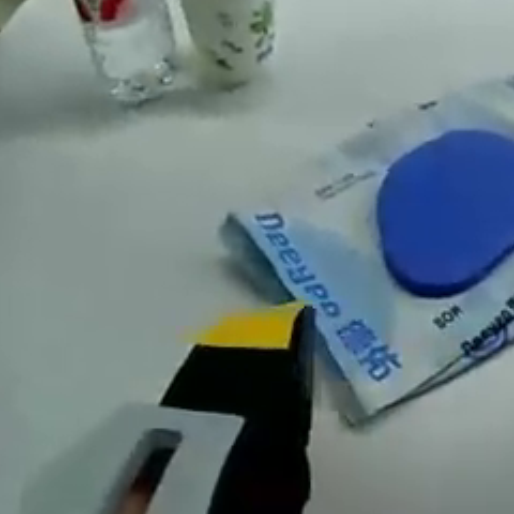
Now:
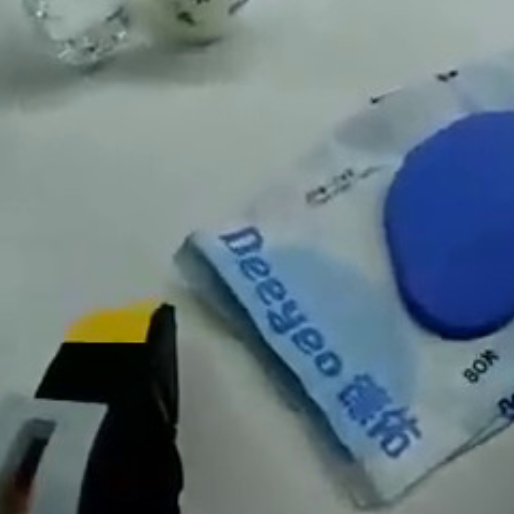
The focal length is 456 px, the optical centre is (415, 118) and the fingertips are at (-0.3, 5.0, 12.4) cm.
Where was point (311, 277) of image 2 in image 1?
[319, 248]
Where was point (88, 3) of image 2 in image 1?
[141, 51]
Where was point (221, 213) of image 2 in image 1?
[252, 201]
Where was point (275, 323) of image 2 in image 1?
[293, 277]
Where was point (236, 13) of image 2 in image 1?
[262, 61]
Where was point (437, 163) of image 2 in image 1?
[418, 170]
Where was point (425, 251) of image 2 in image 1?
[406, 233]
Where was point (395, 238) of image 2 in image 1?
[383, 224]
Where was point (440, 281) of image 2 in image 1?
[417, 255]
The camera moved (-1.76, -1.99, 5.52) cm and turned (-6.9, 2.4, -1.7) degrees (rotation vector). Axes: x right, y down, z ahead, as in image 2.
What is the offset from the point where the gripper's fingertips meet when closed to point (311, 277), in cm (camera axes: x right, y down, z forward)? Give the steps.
Match in image 1: (319, 248)
Lens distortion: significant, but it mostly cancels in the depth
Corrected for the turn = (319, 248) rotated by (6.9, -2.4, 1.7) degrees = (299, 188)
Shift in y = 188 - 277 = -89 px
Pixels from centre = 188 - 118 = 70 px
Depth = (focal length × move down - pixels from centre × move ahead) / shift = (456 × (-1.99) - 70 × 5.52) / (-89) = (-907.44 - 386.4) / (-89) = -1293.84 / (-89) = 14.5 cm
Right of the camera ≈ -3.5 cm
Down from the camera ≈ 5.4 cm
From the fingertips = (right, down, depth) - fingertips = (-3.5, 5.4, 14.5) - (-0.3, 5.0, 12.4) = (-3.2, 0.4, 2.1) cm
Between the fingers? no
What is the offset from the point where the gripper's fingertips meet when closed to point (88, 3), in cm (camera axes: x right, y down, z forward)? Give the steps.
Match in image 1: (141, 51)
Lens distortion: too large to triangulate
Depth by eye ≈ 17.0 cm
Right of the camera ≈ -15.5 cm
Down from the camera ≈ -5.5 cm
From the fingertips = (right, down, depth) - fingertips = (-15.5, -5.5, 17.0) - (-0.3, 5.0, 12.4) = (-15.2, -10.5, 4.6) cm
Between the fingers? no
